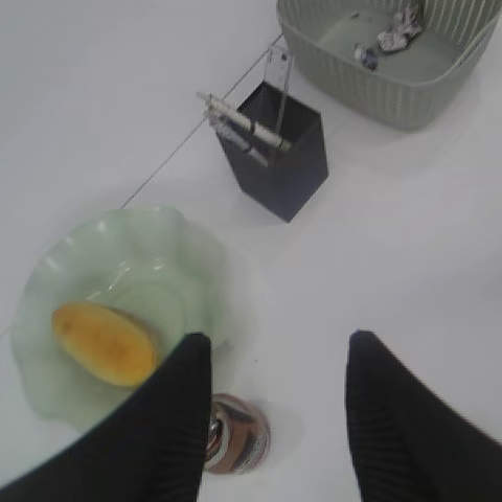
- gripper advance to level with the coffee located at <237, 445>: 0.191 m
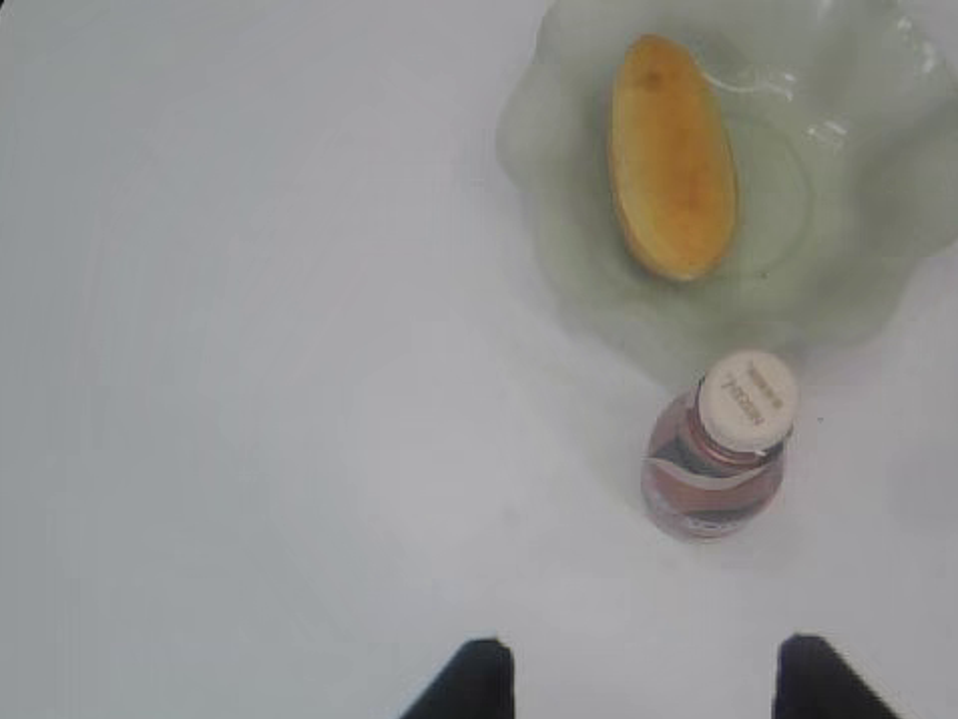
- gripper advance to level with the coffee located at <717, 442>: 0.206 m
